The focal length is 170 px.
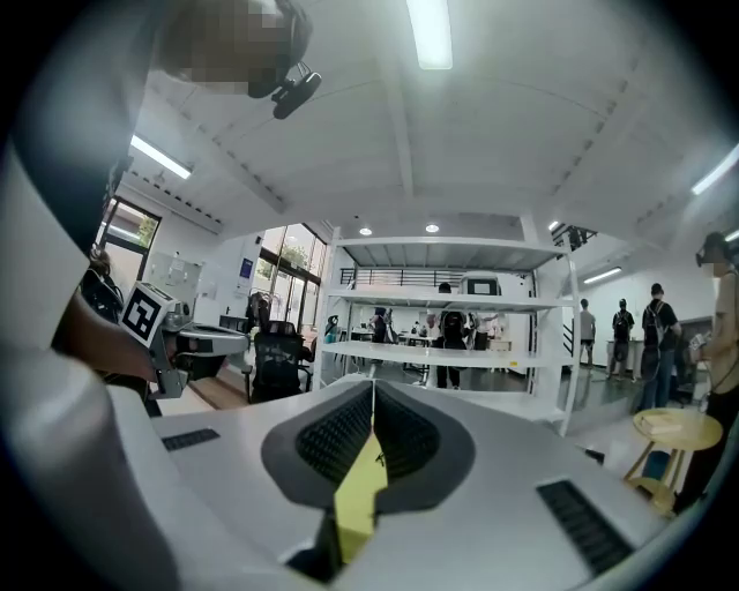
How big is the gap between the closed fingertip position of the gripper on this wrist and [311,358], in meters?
2.715

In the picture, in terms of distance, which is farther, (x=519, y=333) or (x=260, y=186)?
(x=519, y=333)

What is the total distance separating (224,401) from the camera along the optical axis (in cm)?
154.5

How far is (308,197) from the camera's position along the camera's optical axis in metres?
2.287

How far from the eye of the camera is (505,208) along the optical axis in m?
1.637

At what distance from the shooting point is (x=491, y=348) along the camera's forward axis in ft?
11.339

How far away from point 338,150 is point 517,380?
4.667 metres

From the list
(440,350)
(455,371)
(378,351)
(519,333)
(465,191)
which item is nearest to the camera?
(378,351)

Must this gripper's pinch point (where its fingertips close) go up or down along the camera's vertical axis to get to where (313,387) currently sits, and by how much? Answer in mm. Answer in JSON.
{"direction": "down", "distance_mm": 639}

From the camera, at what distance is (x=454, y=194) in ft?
5.866

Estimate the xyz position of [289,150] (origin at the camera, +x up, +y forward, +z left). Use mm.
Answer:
(1585, 1455, 904)

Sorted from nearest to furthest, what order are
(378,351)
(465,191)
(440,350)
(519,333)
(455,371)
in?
(378,351) < (440,350) < (465,191) < (455,371) < (519,333)

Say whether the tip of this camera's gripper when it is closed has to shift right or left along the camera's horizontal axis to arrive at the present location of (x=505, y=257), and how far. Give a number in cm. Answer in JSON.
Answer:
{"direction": "right", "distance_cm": 114.8}

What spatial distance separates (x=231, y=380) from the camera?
1.982 m

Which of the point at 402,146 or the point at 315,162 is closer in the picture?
the point at 402,146

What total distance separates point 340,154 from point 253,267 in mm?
3842

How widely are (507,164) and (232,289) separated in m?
5.399

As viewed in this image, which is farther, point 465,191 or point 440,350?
point 465,191

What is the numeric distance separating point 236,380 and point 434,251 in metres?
3.054

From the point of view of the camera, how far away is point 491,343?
3458 millimetres

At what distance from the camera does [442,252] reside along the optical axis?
4.534 ft

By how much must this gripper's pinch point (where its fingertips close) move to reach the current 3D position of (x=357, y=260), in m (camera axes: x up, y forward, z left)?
(0.438, 1.706, 0.155)

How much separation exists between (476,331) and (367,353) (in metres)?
3.615

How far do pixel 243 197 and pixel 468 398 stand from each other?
3.932m

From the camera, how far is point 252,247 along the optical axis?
3.961 m

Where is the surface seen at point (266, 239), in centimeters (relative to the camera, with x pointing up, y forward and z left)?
(168.9, 454.4, 314.0)

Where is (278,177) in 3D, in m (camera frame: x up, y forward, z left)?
(1.558, 1.848, 1.221)
